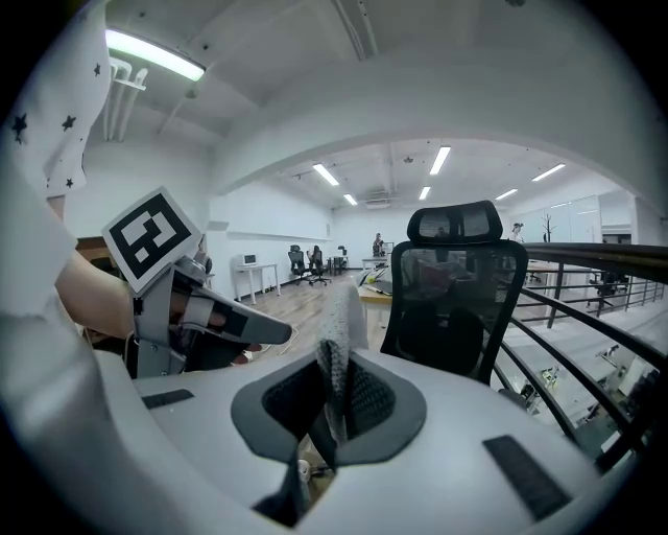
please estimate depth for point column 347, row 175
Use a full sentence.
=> The z-distance from the camera to point column 347, row 175 is 4.21 m.
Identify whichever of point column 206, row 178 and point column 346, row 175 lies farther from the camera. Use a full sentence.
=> Between point column 346, row 175 and point column 206, row 178, the one that lies farther from the camera is point column 346, row 175.
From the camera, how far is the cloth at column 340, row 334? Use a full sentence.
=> The cloth at column 340, row 334 sits 0.09 m from the camera.
